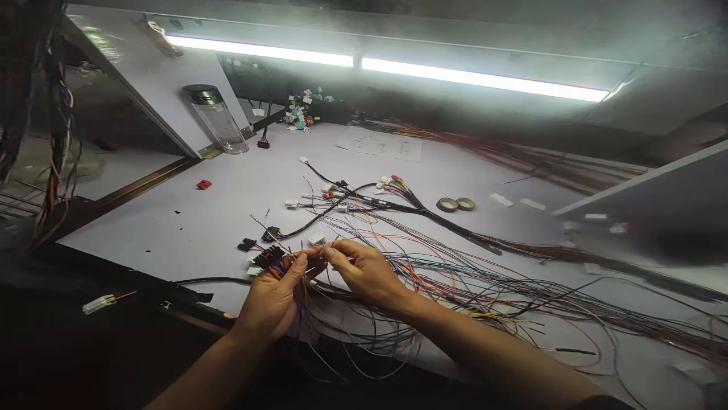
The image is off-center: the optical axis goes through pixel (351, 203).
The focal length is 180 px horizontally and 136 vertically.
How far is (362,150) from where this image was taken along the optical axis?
0.608m

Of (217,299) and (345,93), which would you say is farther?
(345,93)

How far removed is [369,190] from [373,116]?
1.865 ft

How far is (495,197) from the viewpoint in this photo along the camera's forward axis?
19.24 inches

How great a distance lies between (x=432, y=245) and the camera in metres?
0.367

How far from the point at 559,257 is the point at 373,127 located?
751 mm

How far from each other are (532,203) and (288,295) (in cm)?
63.2

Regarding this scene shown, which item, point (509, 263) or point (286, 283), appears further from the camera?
point (509, 263)

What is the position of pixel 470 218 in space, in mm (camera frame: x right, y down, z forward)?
(291, 49, 439)

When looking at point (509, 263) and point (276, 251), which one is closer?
point (276, 251)

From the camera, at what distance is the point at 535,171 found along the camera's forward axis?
580 mm

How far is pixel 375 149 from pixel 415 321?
0.598 meters

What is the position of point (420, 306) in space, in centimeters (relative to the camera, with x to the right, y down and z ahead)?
(7.3, 14.6, 19.1)

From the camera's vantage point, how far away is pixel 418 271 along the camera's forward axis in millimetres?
328

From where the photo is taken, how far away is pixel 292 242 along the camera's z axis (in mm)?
348

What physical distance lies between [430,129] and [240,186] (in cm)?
76.4

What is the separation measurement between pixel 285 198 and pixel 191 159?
357 millimetres

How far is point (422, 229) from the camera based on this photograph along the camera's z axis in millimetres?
388

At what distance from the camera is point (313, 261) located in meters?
0.281

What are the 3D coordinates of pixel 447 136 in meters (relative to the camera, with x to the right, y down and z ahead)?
(0.382, -0.353, 0.716)

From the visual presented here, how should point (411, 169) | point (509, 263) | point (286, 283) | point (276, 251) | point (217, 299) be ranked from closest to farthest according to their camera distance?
1. point (286, 283)
2. point (276, 251)
3. point (217, 299)
4. point (509, 263)
5. point (411, 169)

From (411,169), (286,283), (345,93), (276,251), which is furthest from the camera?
(345,93)

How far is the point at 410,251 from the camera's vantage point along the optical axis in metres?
0.353
